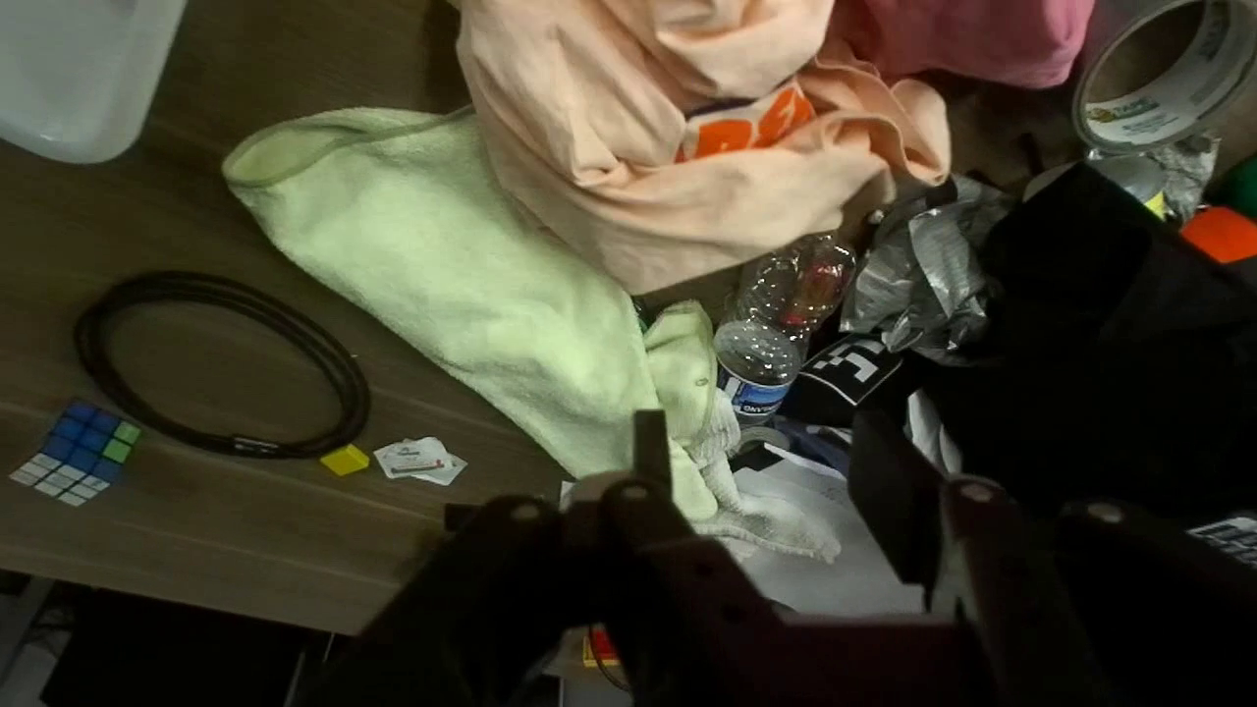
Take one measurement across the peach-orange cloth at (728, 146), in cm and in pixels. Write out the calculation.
True size ~ 24.2 cm
Edges: (487, 146), (949, 146)
Size in the image = 949 - 487 = 462 px
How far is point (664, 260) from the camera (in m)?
0.383
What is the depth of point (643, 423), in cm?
15.6
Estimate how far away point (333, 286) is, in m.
0.475
